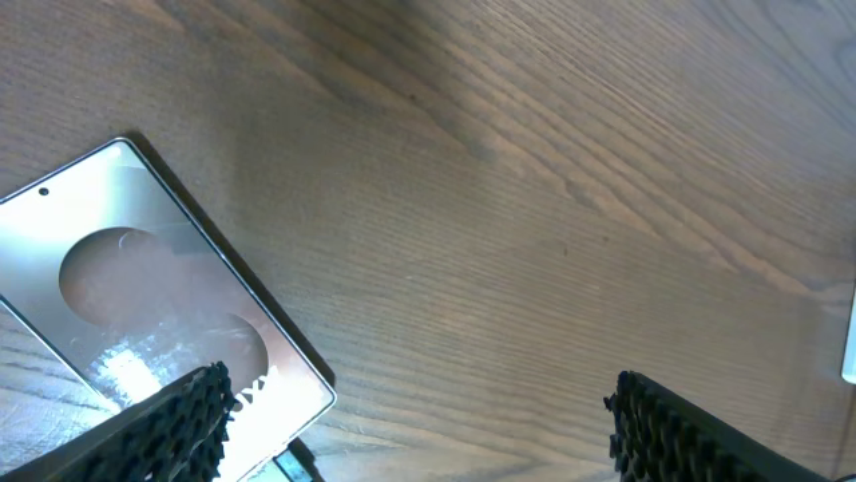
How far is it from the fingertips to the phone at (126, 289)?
roughly 0.173 meters
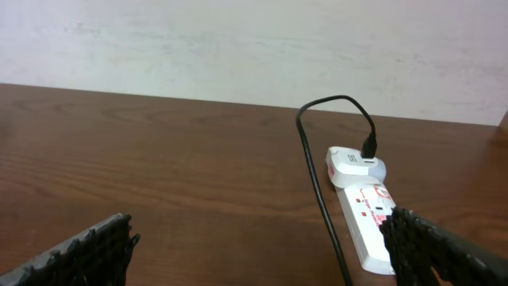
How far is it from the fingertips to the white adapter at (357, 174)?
roughly 0.272 meters
